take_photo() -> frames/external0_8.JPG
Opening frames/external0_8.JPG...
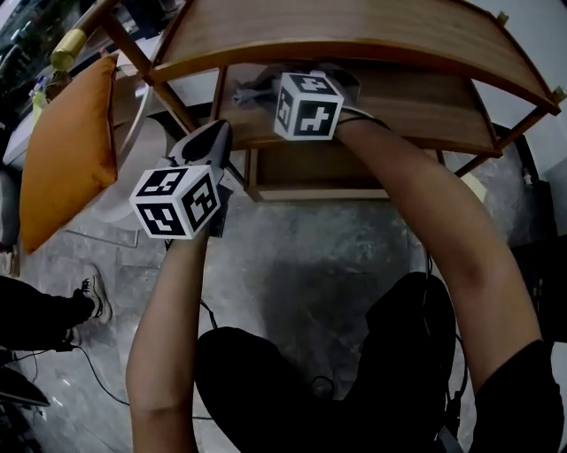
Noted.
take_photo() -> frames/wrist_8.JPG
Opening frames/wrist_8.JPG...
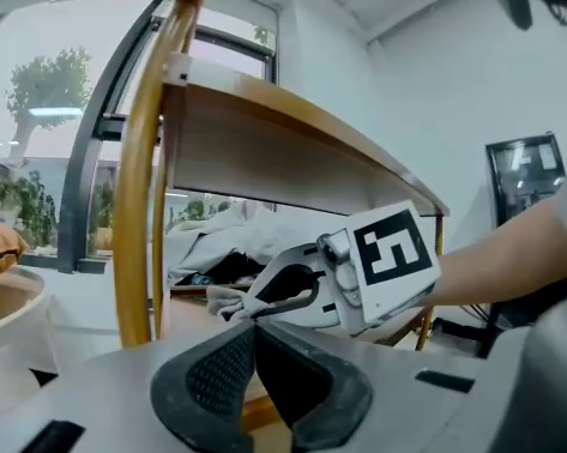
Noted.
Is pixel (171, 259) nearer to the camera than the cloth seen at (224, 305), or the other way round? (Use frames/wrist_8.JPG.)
cloth seen at (224, 305)
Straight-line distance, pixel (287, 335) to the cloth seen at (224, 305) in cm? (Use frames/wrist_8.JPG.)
9.6
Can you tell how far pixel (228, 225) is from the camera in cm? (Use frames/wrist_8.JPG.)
66.6
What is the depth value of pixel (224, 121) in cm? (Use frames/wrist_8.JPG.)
10.5
